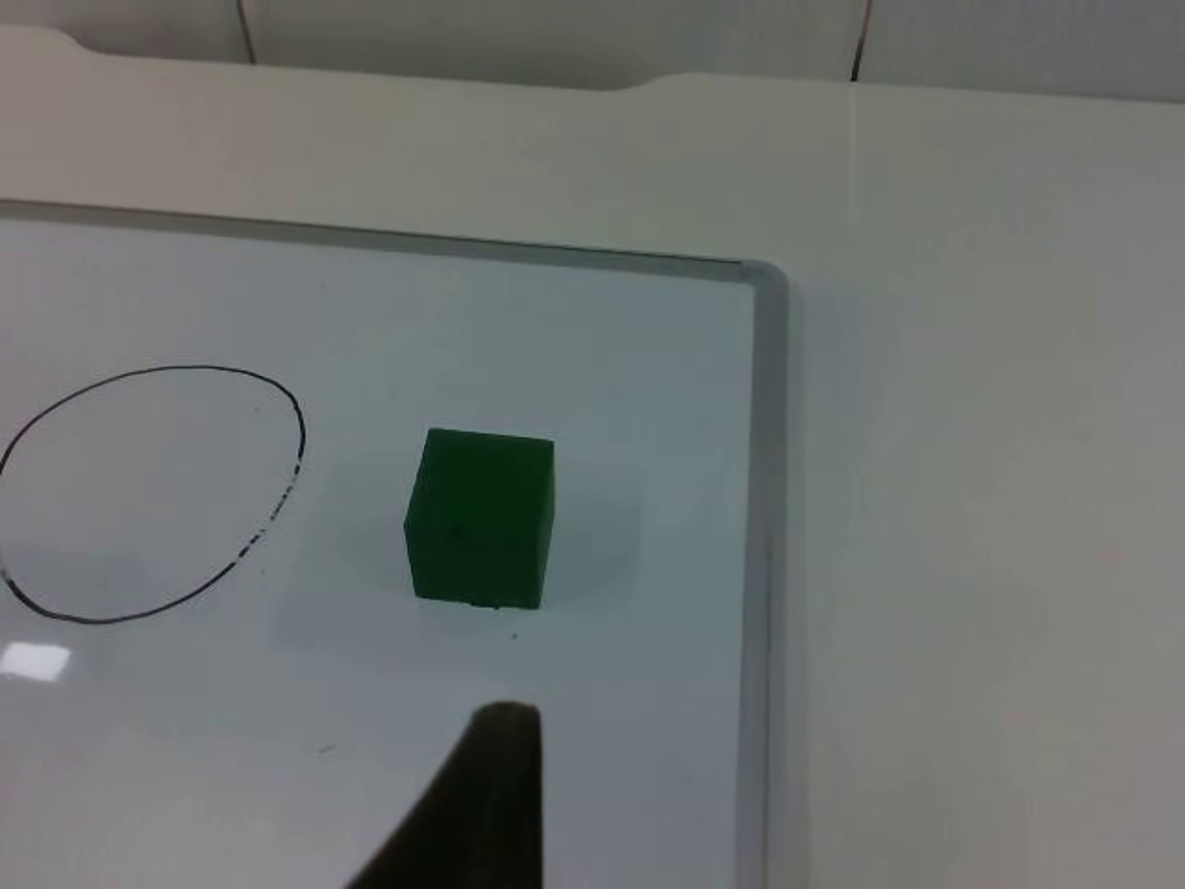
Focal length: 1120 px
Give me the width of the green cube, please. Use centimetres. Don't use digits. Five centimetres
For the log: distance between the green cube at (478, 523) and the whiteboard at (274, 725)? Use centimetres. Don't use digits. Ten centimetres
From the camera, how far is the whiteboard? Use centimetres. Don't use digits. Forty-one centimetres
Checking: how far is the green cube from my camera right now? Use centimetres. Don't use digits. Forty-one centimetres
